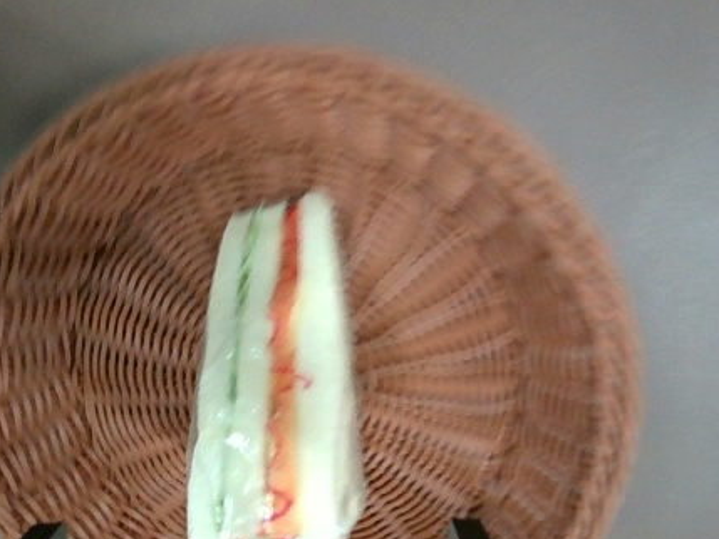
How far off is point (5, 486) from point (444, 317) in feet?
0.704

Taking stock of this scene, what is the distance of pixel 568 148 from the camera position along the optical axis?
295 mm

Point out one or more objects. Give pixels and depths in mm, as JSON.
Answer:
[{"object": "sandwich", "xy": [277, 390], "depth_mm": 230}, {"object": "basket", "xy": [478, 340], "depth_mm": 297}]

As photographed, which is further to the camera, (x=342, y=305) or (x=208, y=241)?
(x=208, y=241)

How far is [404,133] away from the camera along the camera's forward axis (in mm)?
265

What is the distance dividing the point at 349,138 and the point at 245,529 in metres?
0.159

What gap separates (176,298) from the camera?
0.985 ft

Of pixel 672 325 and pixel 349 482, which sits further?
pixel 672 325

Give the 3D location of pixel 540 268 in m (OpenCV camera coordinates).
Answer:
(0.074, 0.000, 0.268)

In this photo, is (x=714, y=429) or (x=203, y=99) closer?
(x=203, y=99)

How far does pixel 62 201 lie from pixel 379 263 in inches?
5.42

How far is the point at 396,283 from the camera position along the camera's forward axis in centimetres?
29.6

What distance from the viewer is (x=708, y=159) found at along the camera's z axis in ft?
0.960

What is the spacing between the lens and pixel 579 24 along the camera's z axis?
0.287 meters

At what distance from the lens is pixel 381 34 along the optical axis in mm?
291

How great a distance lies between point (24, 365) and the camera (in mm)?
292

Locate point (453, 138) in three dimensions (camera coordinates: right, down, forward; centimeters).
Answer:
(3.6, -5.0, 25.5)

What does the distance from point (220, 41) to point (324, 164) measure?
74 mm
